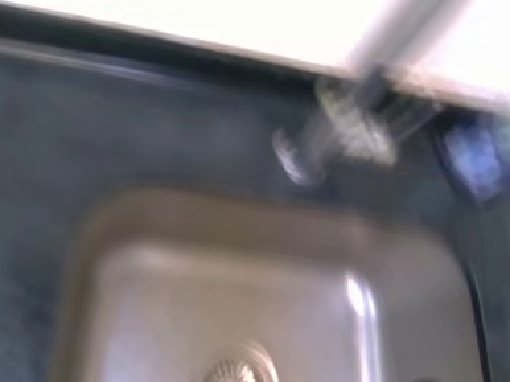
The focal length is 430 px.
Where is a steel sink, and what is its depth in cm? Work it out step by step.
Location: (171, 304)
Opposite edges: (61, 331), (473, 331)
Span in pixels = 473 - 61 = 412 px
Actual span ≈ 40.6 cm
Depth = focal length × actual span / span in pixels = 430 × 40.6 / 412 = 42.4 cm
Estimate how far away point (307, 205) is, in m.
0.454
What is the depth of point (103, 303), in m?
0.394
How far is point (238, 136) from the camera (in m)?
0.468
